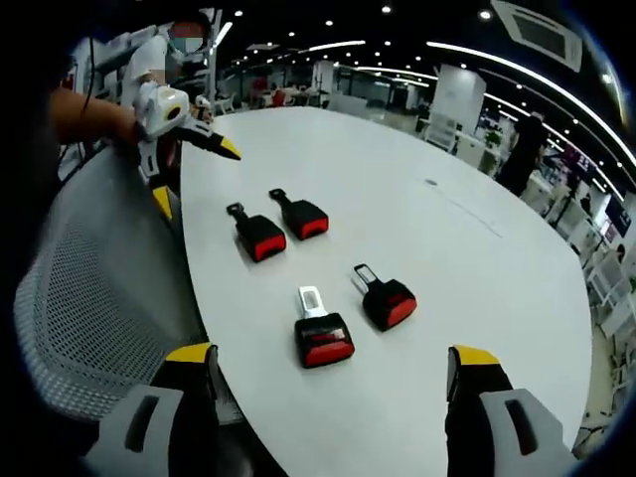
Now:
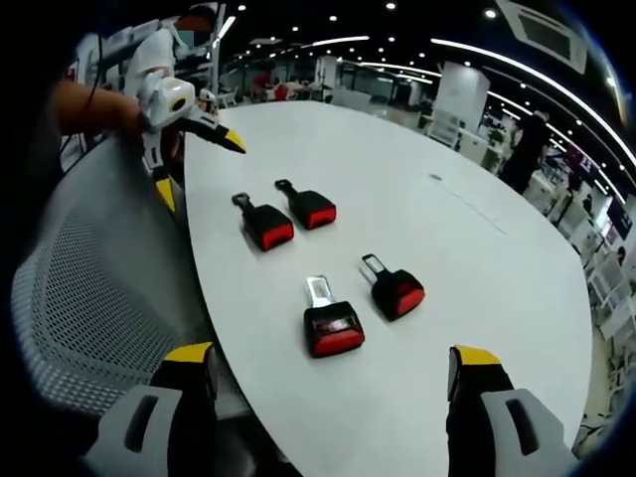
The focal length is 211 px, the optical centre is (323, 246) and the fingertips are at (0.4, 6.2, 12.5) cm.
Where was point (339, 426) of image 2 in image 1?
[331, 435]
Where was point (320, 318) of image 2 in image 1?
[310, 329]
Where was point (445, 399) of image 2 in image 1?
[444, 400]
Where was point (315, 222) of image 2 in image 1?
[307, 232]
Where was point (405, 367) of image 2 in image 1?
[397, 377]
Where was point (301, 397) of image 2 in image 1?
[293, 407]
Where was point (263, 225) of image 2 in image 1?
[256, 235]
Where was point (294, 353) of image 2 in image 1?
[286, 364]
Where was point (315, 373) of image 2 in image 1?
[307, 383]
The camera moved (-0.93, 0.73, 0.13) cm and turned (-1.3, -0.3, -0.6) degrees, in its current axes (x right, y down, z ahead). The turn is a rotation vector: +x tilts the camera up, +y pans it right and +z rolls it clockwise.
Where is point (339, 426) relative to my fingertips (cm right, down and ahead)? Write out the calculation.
Match in image 1: (331, 435)
Lens distortion: too large to triangulate
Estimated depth ≈ 13.7 cm
Right of the camera ≈ 1.4 cm
Down from the camera ≈ 16.2 cm
Offset = (right, down, depth) − fingertips = (1.4, 16.2, 13.7) − (0.4, 6.2, 12.5) = (1.0, 10.0, 1.2) cm
Between the fingers? no
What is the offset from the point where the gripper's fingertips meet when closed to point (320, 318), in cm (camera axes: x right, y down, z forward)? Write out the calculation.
Match in image 1: (310, 329)
Lens distortion: small
With the camera's turn undone = (310, 329) rotated by (1.3, 0.3, 0.6) degrees = (310, 323)
Shift in x = 310 − 320 = -10 px
Pixels from centre = 310 − 323 = -13 px
Depth = (focal length × move right − pixels from centre × move ahead) / shift = (211 × (-0.93) − (-13) × 0.13) / (-10) = (-196.23 − (-1.69)) / (-10) = -194.54 / (-10) = 19.5 cm
Right of the camera ≈ -0.3 cm
Down from the camera ≈ 6.9 cm
Offset = (right, down, depth) − fingertips = (-0.3, 6.9, 19.5) − (0.4, 6.2, 12.5) = (-0.7, 0.7, 7.0) cm
Between the fingers? no
